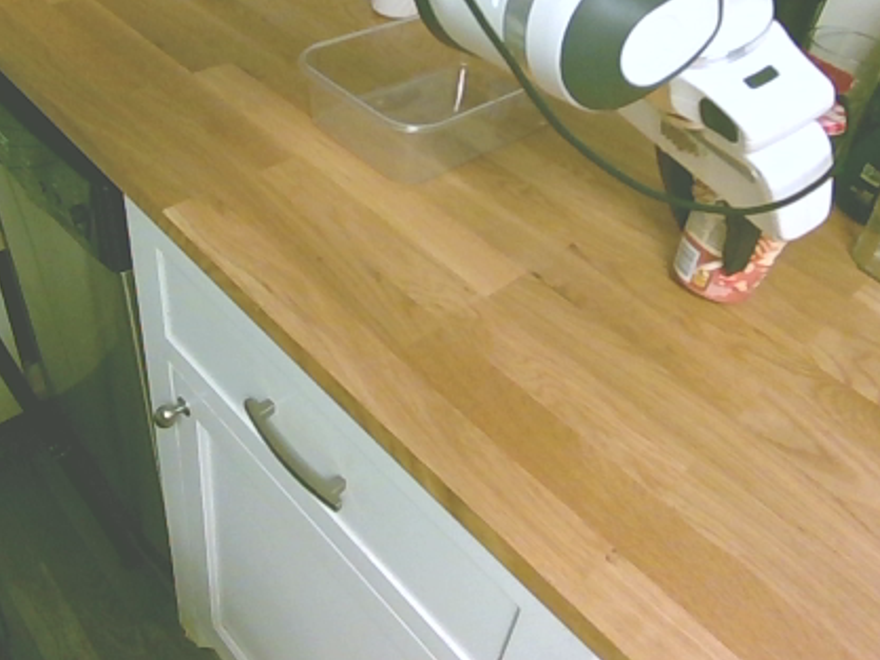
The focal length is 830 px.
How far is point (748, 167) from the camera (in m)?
0.523
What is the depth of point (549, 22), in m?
0.422
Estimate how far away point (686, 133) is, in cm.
57.4
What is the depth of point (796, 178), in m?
0.492
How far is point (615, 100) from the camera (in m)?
0.438
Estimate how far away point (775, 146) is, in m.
0.489
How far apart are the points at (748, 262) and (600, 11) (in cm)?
31.2
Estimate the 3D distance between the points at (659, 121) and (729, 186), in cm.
7.8
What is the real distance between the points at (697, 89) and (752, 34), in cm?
4.3
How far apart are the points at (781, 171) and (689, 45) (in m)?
0.110
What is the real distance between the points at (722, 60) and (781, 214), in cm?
10.1
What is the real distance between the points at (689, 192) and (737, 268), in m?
0.069
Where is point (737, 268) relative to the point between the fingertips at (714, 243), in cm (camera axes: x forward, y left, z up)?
-2.9, -0.7, -1.8
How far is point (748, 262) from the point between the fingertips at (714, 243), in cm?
3.5
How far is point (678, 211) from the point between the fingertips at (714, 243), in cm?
3.7
